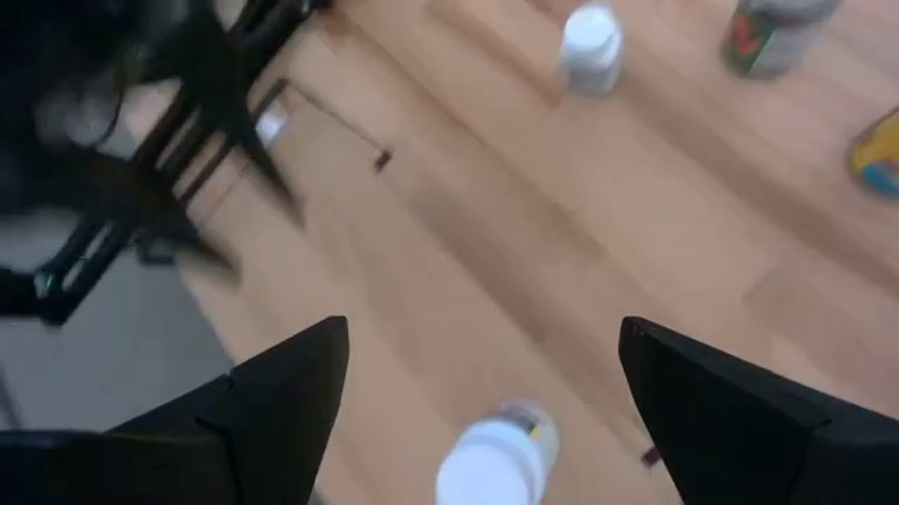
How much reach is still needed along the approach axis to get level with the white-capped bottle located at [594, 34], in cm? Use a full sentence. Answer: To be level with the white-capped bottle located at [594, 34], the gripper must still advance 31.4 cm.
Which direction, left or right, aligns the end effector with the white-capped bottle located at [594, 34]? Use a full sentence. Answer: The side of the gripper that the white-capped bottle located at [594, 34] is on is the right.
